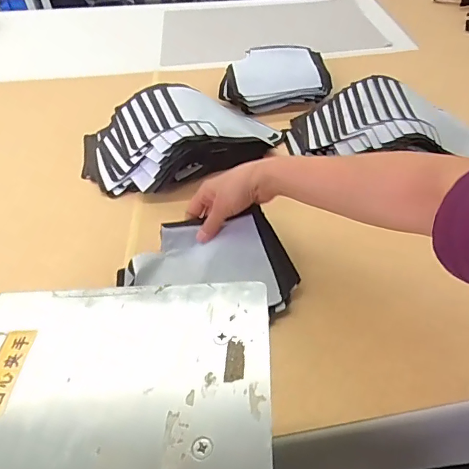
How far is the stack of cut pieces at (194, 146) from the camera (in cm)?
69.4
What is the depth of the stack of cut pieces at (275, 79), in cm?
86.0
